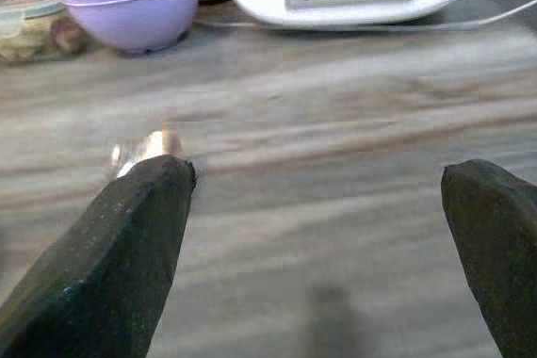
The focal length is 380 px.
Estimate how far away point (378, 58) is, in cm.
31.7
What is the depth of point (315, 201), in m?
0.194
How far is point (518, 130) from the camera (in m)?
0.222
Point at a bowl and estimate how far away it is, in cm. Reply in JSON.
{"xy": [145, 23], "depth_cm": 35.6}
